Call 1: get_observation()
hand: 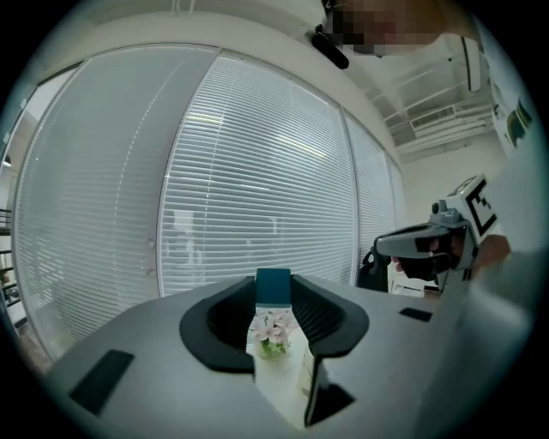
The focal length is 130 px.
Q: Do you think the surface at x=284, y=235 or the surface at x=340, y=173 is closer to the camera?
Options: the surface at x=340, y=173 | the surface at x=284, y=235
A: the surface at x=284, y=235
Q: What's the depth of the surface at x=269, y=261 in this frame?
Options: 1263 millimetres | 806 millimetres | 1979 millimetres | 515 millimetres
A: 515 millimetres
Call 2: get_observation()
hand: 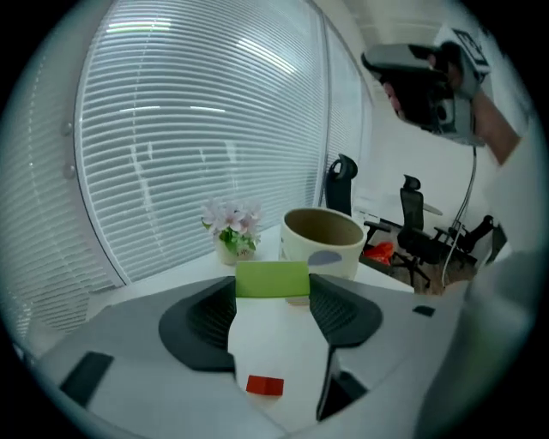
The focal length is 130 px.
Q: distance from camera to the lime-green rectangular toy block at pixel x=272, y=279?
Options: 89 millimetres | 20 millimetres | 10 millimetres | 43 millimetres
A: 89 millimetres
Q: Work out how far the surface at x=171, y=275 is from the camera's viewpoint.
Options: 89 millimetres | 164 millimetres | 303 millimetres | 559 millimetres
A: 303 millimetres
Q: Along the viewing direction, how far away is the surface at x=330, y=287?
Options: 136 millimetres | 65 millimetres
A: 65 millimetres
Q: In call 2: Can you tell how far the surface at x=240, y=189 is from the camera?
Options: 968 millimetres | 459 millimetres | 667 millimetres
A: 459 millimetres
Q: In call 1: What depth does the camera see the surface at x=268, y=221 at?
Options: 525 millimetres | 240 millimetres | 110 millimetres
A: 525 millimetres
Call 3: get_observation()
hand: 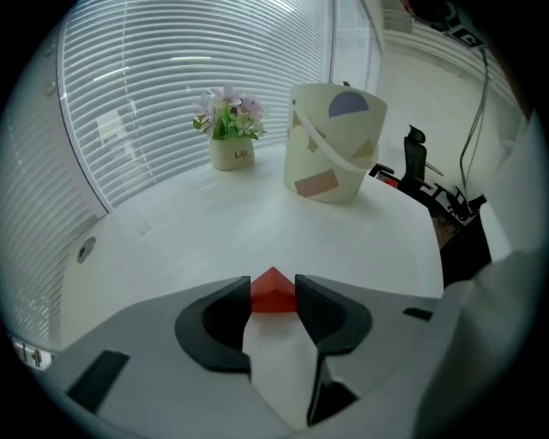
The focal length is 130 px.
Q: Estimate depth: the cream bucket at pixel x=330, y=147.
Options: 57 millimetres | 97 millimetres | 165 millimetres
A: 165 millimetres
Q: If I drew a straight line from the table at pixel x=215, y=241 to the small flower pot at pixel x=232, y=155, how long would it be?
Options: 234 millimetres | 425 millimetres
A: 234 millimetres
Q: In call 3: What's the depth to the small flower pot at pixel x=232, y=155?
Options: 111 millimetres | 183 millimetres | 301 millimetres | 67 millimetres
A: 301 millimetres
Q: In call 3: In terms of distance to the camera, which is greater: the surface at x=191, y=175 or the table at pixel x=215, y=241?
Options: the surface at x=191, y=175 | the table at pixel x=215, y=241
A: the surface at x=191, y=175
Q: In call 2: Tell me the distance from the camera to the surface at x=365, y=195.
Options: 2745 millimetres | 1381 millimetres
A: 1381 millimetres
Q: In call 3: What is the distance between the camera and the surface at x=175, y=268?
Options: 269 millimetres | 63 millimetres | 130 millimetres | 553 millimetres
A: 130 millimetres
